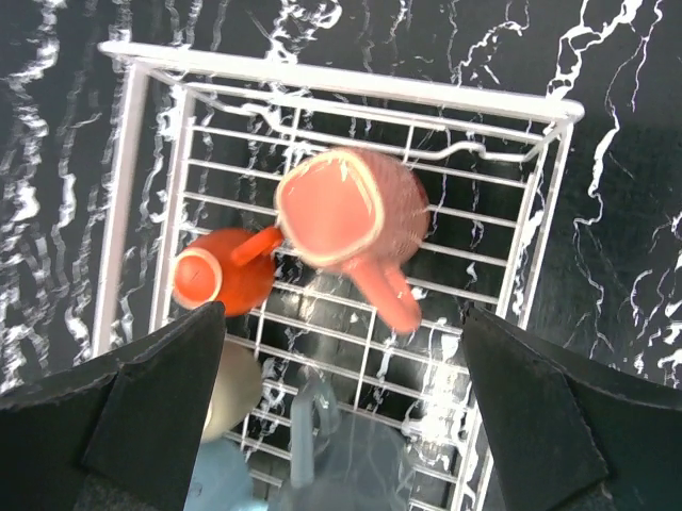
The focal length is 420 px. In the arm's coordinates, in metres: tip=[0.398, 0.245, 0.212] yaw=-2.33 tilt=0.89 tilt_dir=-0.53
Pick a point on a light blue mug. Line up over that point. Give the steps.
Light blue mug: pixel (221, 487)
Going straight down, the gripper lands at: (377, 295)
Offset right in the picture ≈ -0.118 m
Offset up in the picture ≈ -0.139 m
Picture right, in the arm's axes = (cos(yaw), sin(yaw)) = (cos(-2.33), sin(-2.33)) = (-0.688, -0.725)
Picture up, in the arm's axes = (-sin(yaw), cos(yaw)) = (0.725, -0.688)
Move = offset right × picture right + offset up × picture up = -0.118 × (-0.688, -0.725) + (-0.139) × (0.725, -0.688) = (-0.020, 0.181) m
New position = tip + move = (0.398, 0.245) + (-0.020, 0.181) = (0.378, 0.426) m
Length of the move = √((-0.020)² + 0.181²) = 0.182 m
Lined up before the move (within 0.02 m)? 0.182 ≥ 0.02, so no
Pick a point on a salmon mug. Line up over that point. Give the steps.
Salmon mug: pixel (226, 266)
Going straight down, the gripper lands at: (377, 295)
Offset right in the picture ≈ -0.102 m
Offset up in the picture ≈ 0.015 m
Picture right, in the arm's axes = (cos(yaw), sin(yaw)) = (cos(-2.33), sin(-2.33)) = (-0.688, -0.725)
Picture up, in the arm's axes = (-sin(yaw), cos(yaw)) = (0.725, -0.688)
Move = offset right × picture right + offset up × picture up = -0.102 × (-0.688, -0.725) + 0.015 × (0.725, -0.688) = (0.081, 0.064) m
New position = tip + move = (0.398, 0.245) + (0.081, 0.064) = (0.479, 0.309) m
Length of the move = √(0.081² + 0.064²) = 0.103 m
Lined up before the move (within 0.02 m)? 0.103 ≥ 0.02, so no
